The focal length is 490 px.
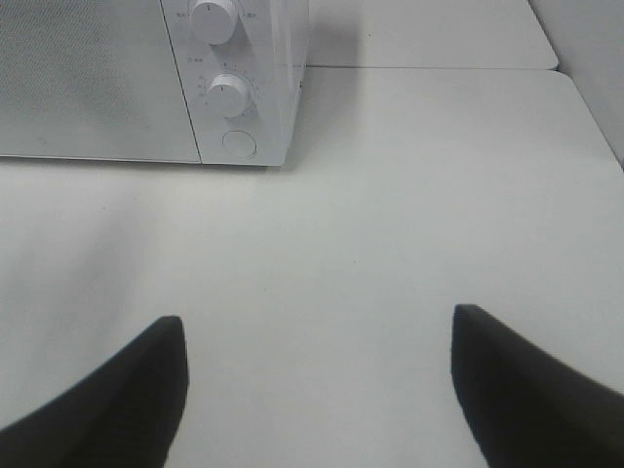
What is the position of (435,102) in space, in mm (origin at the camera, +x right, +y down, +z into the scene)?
(159, -147, 635)

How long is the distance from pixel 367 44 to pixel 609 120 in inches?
13.79

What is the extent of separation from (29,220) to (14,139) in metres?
0.096

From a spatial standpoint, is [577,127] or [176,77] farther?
[577,127]

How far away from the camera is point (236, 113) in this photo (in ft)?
1.521

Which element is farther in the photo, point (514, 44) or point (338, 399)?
point (514, 44)

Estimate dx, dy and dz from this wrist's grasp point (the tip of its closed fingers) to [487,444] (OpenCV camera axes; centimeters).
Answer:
(3.6, 1.6, -1.7)

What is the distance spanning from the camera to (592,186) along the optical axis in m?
0.518

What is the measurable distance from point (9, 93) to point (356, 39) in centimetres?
48.4

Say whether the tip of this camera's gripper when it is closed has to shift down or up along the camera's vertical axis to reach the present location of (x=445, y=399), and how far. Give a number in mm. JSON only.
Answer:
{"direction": "down", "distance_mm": 105}

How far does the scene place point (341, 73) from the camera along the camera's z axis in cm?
69.2

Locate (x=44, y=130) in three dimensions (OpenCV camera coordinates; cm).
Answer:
(-28.2, -9.1, 51.8)

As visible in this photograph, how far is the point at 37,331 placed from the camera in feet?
1.363

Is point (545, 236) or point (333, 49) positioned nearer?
point (545, 236)

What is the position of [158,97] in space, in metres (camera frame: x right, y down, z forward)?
(-0.150, -0.116, 0.476)

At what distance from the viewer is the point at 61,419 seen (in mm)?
74

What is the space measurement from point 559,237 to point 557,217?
0.026 metres

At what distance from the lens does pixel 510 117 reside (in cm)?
60.8

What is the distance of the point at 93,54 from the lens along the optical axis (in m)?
0.446

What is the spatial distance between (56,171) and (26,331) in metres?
0.213

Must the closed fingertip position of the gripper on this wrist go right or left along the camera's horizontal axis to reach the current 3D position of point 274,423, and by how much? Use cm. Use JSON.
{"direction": "left", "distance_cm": 2.8}

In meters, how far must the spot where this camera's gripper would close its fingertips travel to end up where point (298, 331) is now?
0.295

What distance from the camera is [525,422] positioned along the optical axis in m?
0.086

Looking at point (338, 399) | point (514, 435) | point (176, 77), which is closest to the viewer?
point (514, 435)

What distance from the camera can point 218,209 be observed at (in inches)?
20.11

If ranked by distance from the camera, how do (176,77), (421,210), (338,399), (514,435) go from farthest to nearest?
(421,210) → (176,77) → (338,399) → (514,435)

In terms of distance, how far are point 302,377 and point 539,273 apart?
0.233m
